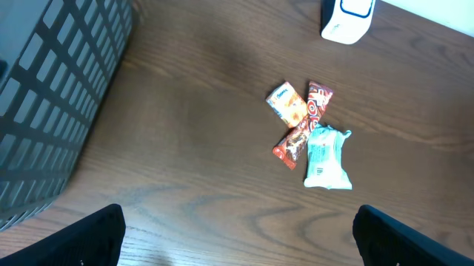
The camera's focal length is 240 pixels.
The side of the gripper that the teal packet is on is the right.
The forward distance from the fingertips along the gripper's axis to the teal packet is 30cm.
